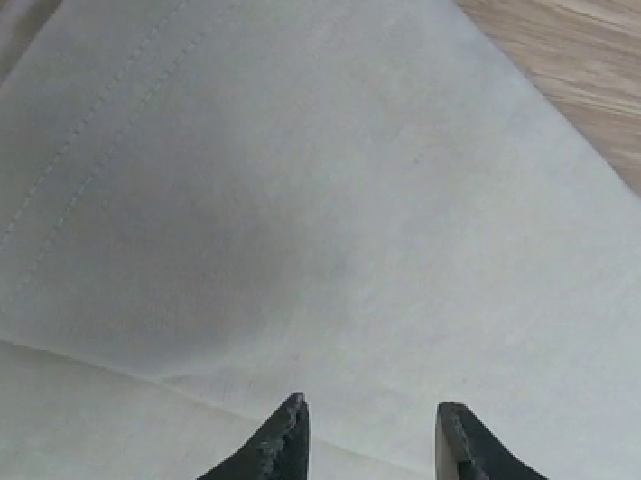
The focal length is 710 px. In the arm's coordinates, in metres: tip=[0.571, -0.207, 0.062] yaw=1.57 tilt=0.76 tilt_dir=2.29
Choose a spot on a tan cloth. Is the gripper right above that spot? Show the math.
Tan cloth: at (232, 172)
Where the gripper would land: (292, 346)
Error right in the image ≈ -0.013 m
Error up in the image ≈ 0.045 m
Image right, in the arm's axes = (cos(yaw), sin(yaw)) = (cos(1.57), sin(1.57)) = (0.001, 1.000)
Image up, in the arm's axes = (-sin(yaw), cos(yaw)) = (-1.000, 0.001)
Move = error right * image right + error up * image up = -0.013 * (0.001, 1.000) + 0.045 * (-1.000, 0.001) = (-0.045, -0.013) m
New position = tip + move = (0.571, -0.207) + (-0.045, -0.013) = (0.526, -0.220) m
Length of the move = sqrt((-0.045)^2 + (-0.013)^2) = 0.047 m
Lined up (within 0.02 m)? 0.047 >= 0.02, so no
